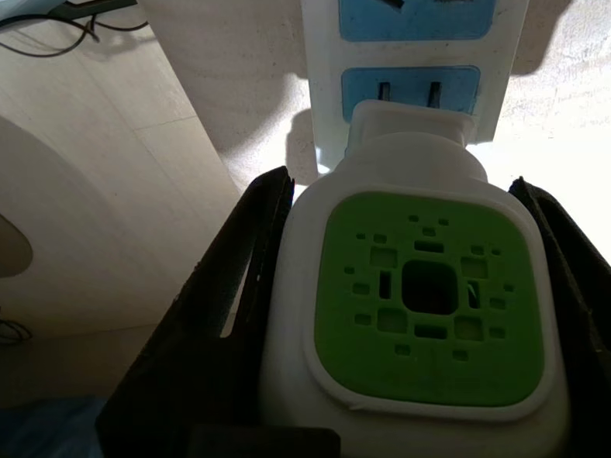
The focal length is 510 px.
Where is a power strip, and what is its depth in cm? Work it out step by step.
Position in the image: (414, 31)
Edges: (305, 49), (516, 49)
Span in the image = 516 - 305 = 211 px
Real span ~ 5.3 cm
Distance = focal length * real span / span in the image = 510 * 5.3 / 211 = 12.8 cm
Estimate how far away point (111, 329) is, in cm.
199.9
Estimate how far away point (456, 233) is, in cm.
9.1
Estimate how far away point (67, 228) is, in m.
1.509
